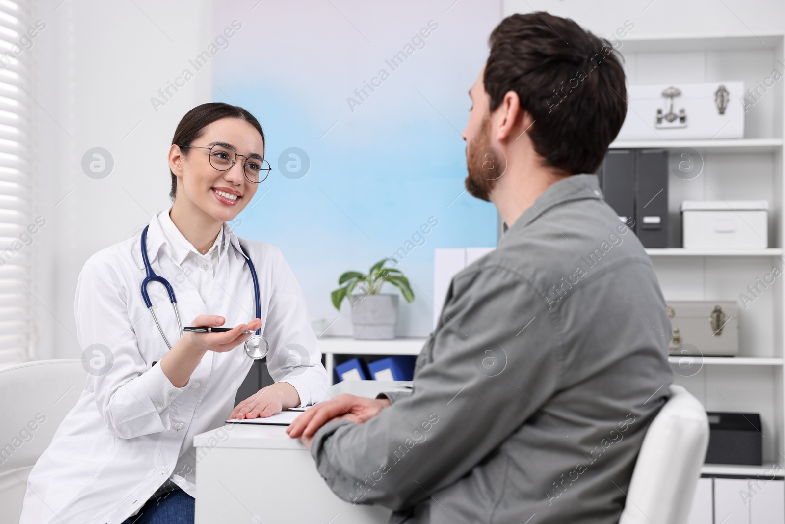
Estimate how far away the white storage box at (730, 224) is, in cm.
245.9
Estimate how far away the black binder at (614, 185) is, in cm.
246.3
